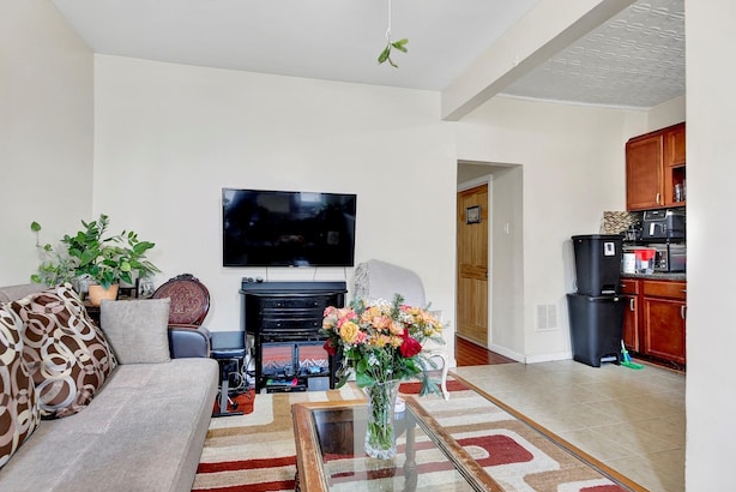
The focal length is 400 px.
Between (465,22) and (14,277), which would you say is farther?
(465,22)

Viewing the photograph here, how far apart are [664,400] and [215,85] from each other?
14.5 ft

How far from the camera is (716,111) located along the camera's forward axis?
161 centimetres

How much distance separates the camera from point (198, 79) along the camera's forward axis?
341 cm

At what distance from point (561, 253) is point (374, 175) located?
2.24 metres

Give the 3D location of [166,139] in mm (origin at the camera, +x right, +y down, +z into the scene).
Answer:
(-1688, -886, 3327)

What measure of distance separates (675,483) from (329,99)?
3.58m

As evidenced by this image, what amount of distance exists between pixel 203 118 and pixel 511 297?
359 centimetres

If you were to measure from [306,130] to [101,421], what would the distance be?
2771mm

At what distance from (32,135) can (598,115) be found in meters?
5.08

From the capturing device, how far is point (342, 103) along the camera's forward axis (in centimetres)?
373

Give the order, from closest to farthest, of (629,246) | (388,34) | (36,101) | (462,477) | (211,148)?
1. (462,477)
2. (36,101)
3. (388,34)
4. (211,148)
5. (629,246)

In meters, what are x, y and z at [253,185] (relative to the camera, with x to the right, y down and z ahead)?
(-1.00, -0.53, 3.50)

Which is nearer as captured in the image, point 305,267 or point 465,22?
point 465,22

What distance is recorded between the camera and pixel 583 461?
2.19 m

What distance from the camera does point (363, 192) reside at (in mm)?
3762

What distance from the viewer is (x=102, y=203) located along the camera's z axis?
3.21 meters

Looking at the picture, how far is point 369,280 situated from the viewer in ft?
11.3

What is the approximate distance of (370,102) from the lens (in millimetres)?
3806

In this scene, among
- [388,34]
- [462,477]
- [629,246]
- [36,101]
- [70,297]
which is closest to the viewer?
[462,477]

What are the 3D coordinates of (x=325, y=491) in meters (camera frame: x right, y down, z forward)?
(-0.13, 0.72, 1.18)

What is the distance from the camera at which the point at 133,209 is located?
326cm

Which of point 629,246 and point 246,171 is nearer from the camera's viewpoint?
point 246,171
